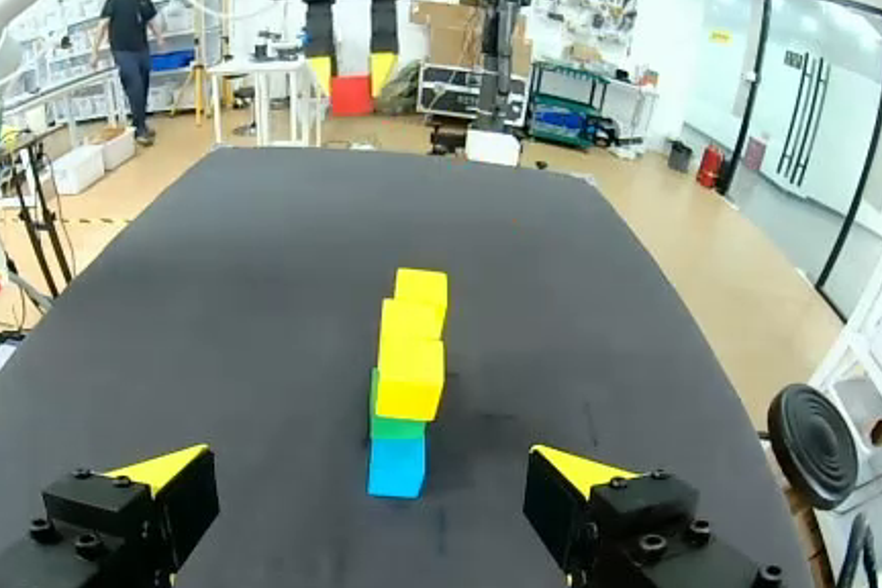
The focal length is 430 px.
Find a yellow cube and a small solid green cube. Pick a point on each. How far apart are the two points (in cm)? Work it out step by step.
Yellow cube: at (411, 366), depth ≈ 20.4 cm
Small solid green cube: at (380, 427), depth ≈ 23.4 cm
Offset in the image plane ≈ 4.2 cm
Depth offset = 23.4 − 20.4 = 3.0 cm
Straight-line distance = √(offset in the image plane² + depth offset²) = √(4.2² + 3.0²) = 5.2 cm
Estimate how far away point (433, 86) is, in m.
3.425
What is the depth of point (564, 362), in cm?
33.8
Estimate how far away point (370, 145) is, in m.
3.125
